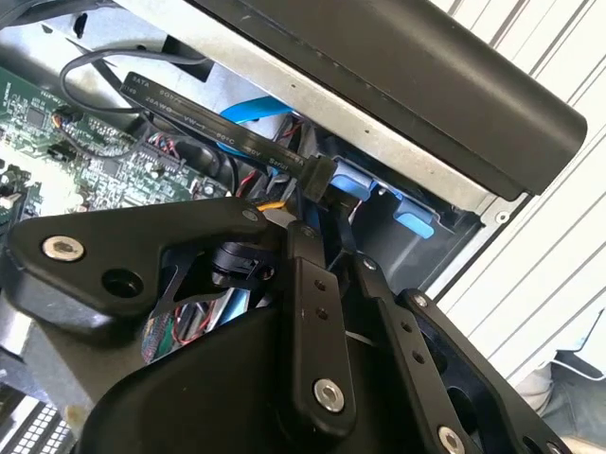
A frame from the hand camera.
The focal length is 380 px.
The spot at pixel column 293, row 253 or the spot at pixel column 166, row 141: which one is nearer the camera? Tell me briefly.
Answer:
Should be the spot at pixel column 293, row 253.
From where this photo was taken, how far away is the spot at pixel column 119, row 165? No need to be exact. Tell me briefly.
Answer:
That's 28 cm.
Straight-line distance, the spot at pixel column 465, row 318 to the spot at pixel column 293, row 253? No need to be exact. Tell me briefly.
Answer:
Looks like 33 cm.
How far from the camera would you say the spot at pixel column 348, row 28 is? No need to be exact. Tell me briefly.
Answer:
It's about 11 cm away.
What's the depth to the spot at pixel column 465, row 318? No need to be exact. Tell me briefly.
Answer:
Depth: 38 cm.
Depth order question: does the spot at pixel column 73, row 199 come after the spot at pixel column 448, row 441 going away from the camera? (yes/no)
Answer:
yes
